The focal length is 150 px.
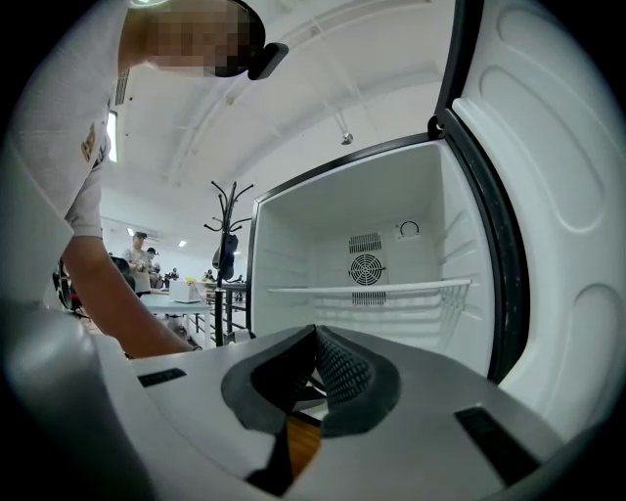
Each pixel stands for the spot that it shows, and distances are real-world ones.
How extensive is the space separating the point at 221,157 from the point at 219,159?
0.350 feet

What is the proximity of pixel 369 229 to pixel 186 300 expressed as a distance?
2.17 metres

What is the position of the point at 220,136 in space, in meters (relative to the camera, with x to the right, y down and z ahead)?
(-1.859, -2.294, 2.236)

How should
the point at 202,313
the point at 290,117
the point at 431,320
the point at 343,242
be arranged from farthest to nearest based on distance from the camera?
the point at 290,117 → the point at 202,313 → the point at 343,242 → the point at 431,320

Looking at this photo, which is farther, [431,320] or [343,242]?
[343,242]

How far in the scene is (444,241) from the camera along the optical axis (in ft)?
0.77

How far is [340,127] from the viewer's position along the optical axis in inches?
89.50

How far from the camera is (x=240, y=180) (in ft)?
11.34

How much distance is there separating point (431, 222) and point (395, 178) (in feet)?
0.52

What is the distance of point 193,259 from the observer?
4640 mm

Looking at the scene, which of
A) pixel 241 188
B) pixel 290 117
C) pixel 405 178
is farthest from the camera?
pixel 241 188

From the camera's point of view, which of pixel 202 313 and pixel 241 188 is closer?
pixel 202 313

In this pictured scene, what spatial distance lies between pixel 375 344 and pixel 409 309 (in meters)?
0.33

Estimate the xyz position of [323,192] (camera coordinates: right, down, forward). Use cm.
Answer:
(2.1, -12.4, 30.1)

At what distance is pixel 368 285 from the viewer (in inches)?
14.99

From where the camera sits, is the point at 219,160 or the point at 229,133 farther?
the point at 219,160

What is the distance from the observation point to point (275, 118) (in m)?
2.11

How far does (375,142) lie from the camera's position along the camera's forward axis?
2513mm

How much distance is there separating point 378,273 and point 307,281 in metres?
0.22

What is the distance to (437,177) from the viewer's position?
20.3 cm

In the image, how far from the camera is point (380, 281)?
0.37m

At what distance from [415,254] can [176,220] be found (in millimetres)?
6351

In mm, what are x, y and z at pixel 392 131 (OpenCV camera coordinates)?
(1551, -2340, 2229)
